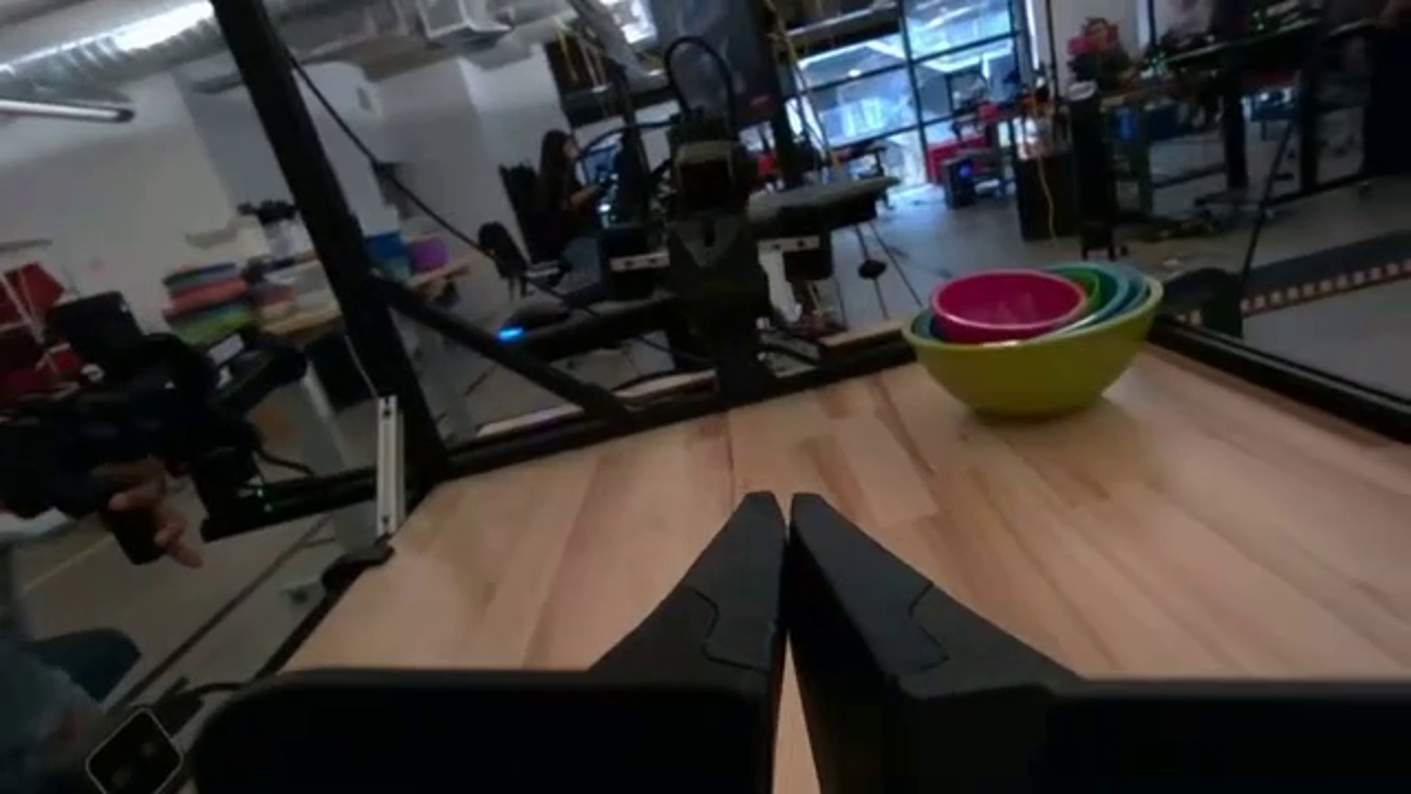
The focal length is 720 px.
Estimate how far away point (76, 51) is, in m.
3.530
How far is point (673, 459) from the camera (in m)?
0.663
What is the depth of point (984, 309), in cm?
59.4
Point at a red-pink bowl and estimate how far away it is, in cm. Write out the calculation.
Location: (1008, 298)
Endpoints: (931, 306), (1085, 306)
Apparent size = 1085 - 931 = 154 px
Real size ≈ 11.6 cm
Distance = focal length × real size / apparent size = 720 × 11.6 / 154 = 54.2 cm
